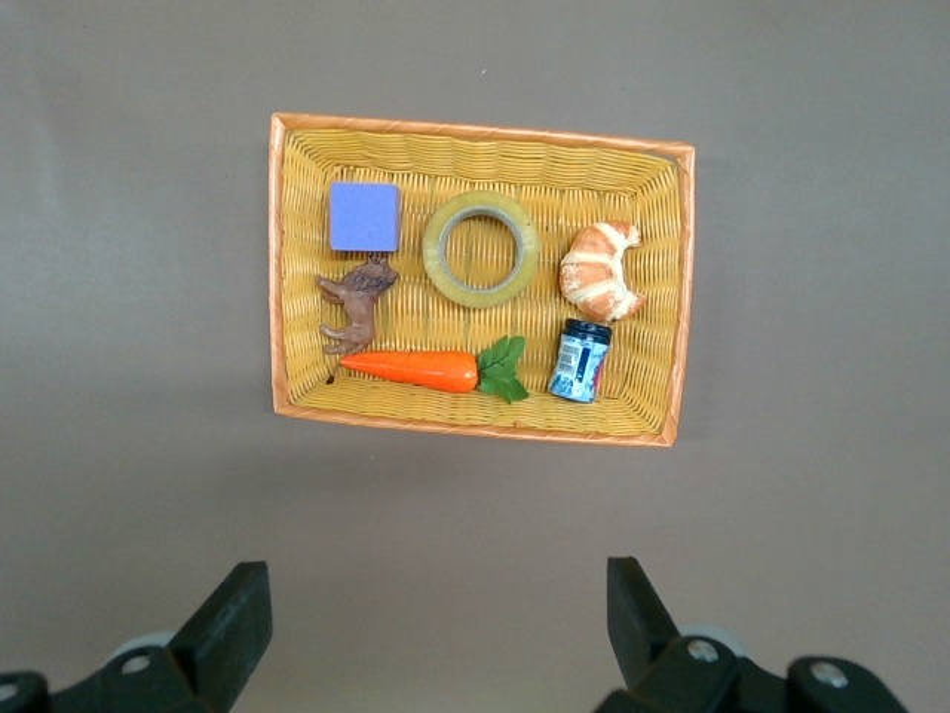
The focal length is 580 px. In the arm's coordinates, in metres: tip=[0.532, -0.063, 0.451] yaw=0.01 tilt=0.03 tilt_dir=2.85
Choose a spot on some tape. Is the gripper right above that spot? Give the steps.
Tape: pixel (472, 204)
Spot straight below the gripper: (477, 374)
Error right in the picture ~ -0.001 m
Error up in the picture ~ 0.165 m
Picture right, in the arm's axes = (cos(yaw), sin(yaw)) = (cos(0.01), sin(0.01)) = (1.000, 0.010)
Picture up, in the arm's axes = (-sin(yaw), cos(yaw)) = (-0.010, 1.000)
Move = error right * picture right + error up * picture up = -0.001 * (1.000, 0.010) + 0.165 * (-0.010, 1.000) = (-0.003, 0.165) m
New position = tip + move = (0.532, -0.063) + (-0.003, 0.165) = (0.529, 0.102) m
Distance to move = sqrt((-0.003)**2 + 0.165**2) = 0.165 m
Lined up (within 0.02 m)? 0.165 >= 0.02, so no
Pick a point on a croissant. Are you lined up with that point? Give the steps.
Croissant: pixel (591, 268)
Spot straight below the gripper: (477, 374)
Error right in the picture ~ 0.111 m
Error up in the picture ~ 0.103 m
Picture right, in the arm's axes = (cos(yaw), sin(yaw)) = (cos(0.01), sin(0.01)) = (1.000, 0.010)
Picture up, in the arm's axes = (-sin(yaw), cos(yaw)) = (-0.010, 1.000)
Move = error right * picture right + error up * picture up = 0.111 * (1.000, 0.010) + 0.103 * (-0.010, 1.000) = (0.110, 0.104) m
New position = tip + move = (0.532, -0.063) + (0.110, 0.104) = (0.642, 0.041) m
Distance to move = sqrt(0.110**2 + 0.104**2) = 0.151 m
Lined up (within 0.02 m)? 0.151 >= 0.02, so no
